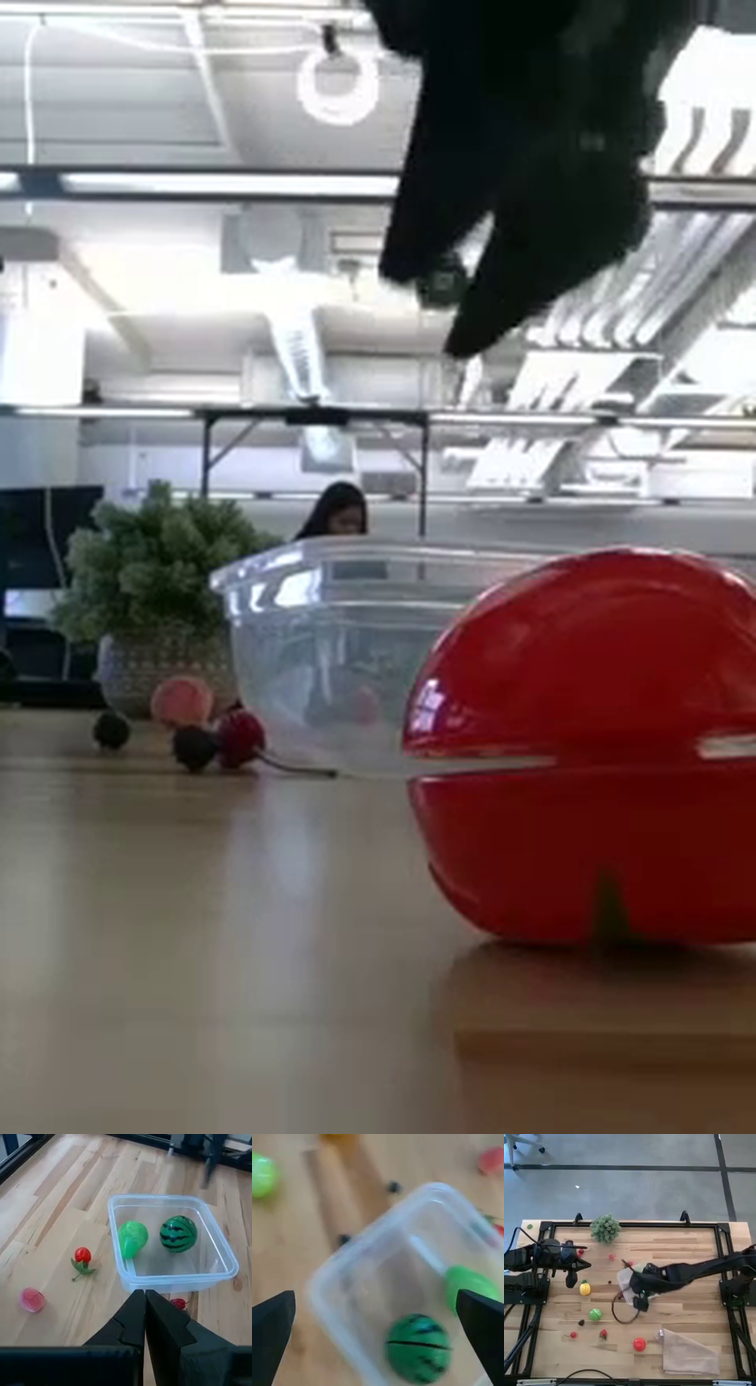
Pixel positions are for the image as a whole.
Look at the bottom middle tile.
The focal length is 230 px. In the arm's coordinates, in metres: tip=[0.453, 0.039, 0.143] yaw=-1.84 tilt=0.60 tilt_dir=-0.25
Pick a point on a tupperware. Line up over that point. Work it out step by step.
Tupperware: at (360, 1280)
Spot straight below the gripper: (366, 1309)
Error right in the picture ~ -0.007 m
Error up in the picture ~ 0.032 m
Picture right, in the arm's axes = (cos(yaw), sin(yaw)) = (cos(-1.84), sin(-1.84)) = (-0.266, -0.964)
Picture up, in the arm's axes = (-sin(yaw), cos(yaw)) = (0.964, -0.266)
Move = error right * picture right + error up * picture up = -0.007 * (-0.266, -0.964) + 0.032 * (0.964, -0.266) = (0.033, -0.002) m
Goal = tip + move = (0.453, 0.039) + (0.033, -0.002) = (0.486, 0.037) m
Length of the move = sqrt(0.033**2 + (-0.002)**2) = 0.033 m
Lined up already (within 0.02 m)? 0.033 >= 0.02, so no
